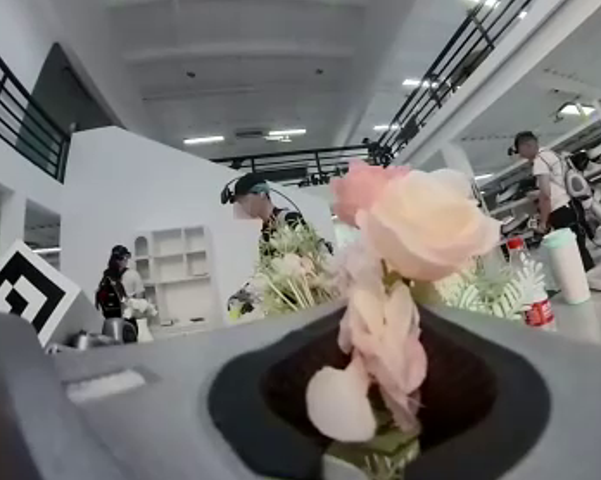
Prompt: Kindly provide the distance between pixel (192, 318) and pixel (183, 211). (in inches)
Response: Approx. 55 in

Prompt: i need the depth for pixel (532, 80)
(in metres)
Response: Approx. 1.86 m

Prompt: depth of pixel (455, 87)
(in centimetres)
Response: Approx. 313 cm

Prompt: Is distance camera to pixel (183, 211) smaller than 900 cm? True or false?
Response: True

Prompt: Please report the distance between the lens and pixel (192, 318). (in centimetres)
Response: Approx. 353 cm

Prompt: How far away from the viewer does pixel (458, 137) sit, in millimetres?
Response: Approx. 3230 mm

